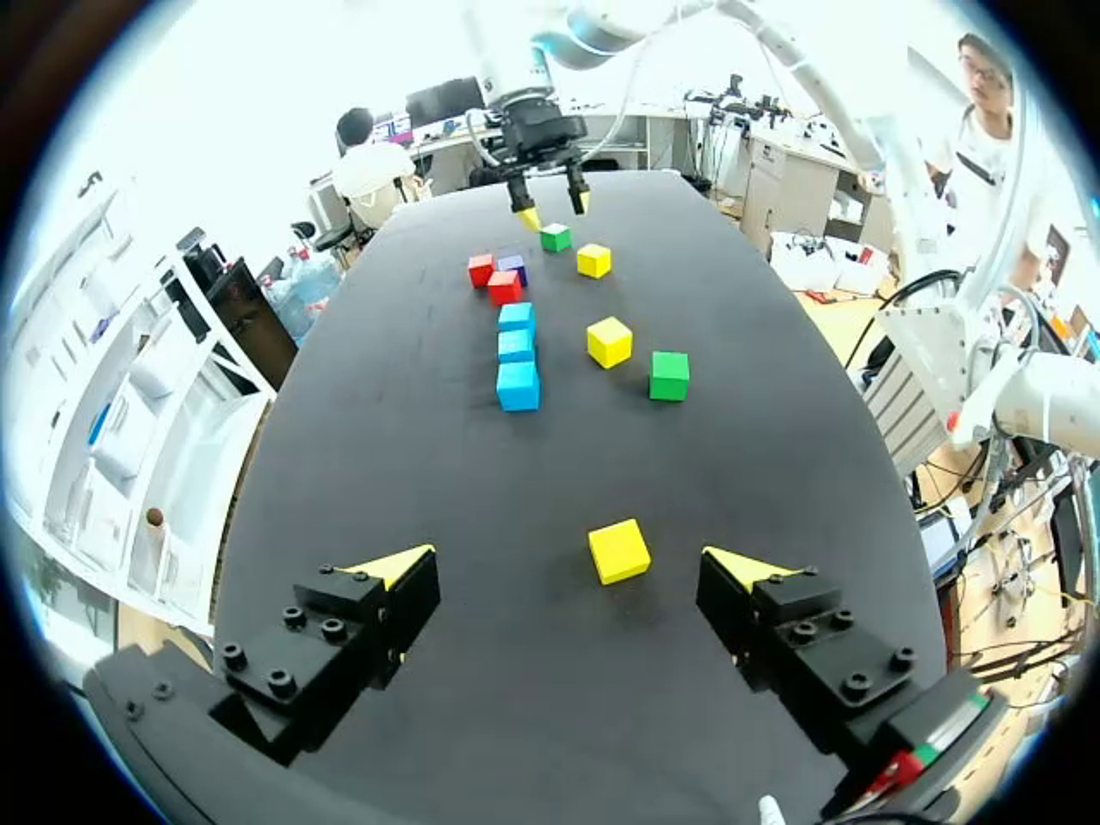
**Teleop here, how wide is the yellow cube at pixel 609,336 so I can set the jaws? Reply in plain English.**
The real width of the yellow cube at pixel 609,336 is roughly 1.7 in.

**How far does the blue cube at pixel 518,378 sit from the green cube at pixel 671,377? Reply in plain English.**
A straight line from the green cube at pixel 671,377 to the blue cube at pixel 518,378 would be 4.9 in long.

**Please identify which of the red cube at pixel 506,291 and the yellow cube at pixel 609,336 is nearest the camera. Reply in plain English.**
Comparing the red cube at pixel 506,291 and the yellow cube at pixel 609,336, the smaller distance from the camera belongs to the yellow cube.

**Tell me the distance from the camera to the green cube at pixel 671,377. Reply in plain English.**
Along the camera's viewing axis, the green cube at pixel 671,377 is 11.0 in out.

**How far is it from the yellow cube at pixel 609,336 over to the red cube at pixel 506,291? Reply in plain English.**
The segment joining the yellow cube at pixel 609,336 and the red cube at pixel 506,291 has a length of 5.8 in.

